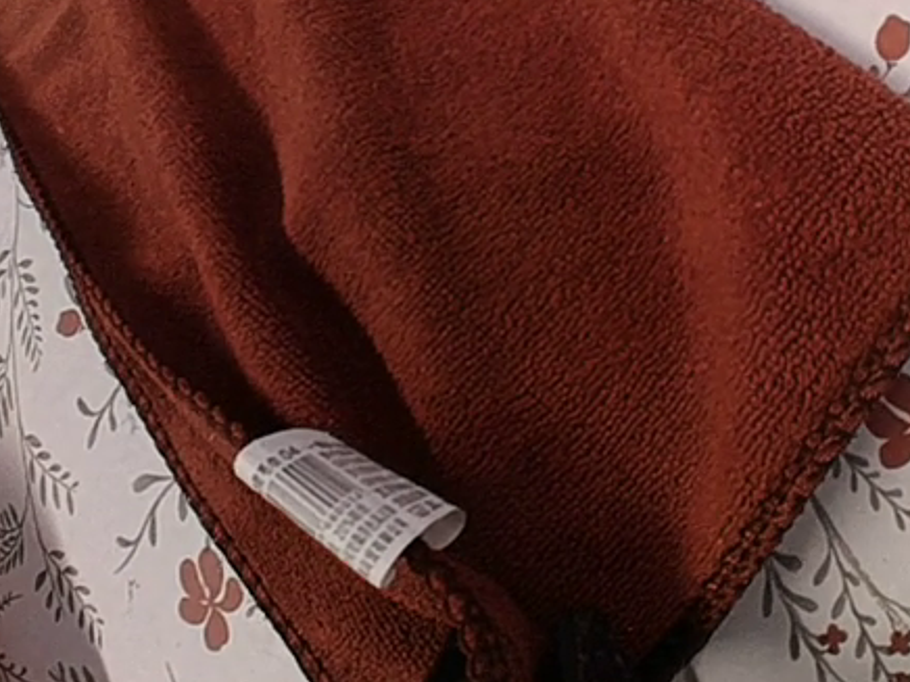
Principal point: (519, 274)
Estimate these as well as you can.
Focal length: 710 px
Find the displacement vector from the gripper fingertips to the small white label, in mm, with components along the camera axes, x right, y up, z forward. -> [-20, 24, -13]
